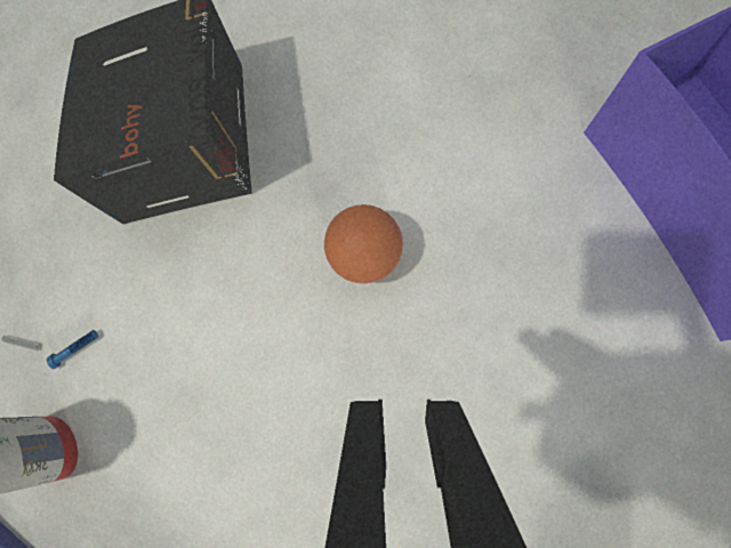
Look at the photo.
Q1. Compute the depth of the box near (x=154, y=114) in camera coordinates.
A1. 199 mm.

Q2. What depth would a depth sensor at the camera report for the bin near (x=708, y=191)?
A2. 189 mm.

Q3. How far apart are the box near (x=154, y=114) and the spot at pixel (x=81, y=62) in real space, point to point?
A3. 75 mm.

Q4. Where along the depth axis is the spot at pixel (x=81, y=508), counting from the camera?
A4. 230 mm.

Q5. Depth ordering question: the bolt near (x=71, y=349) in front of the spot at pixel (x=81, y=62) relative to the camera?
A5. No.

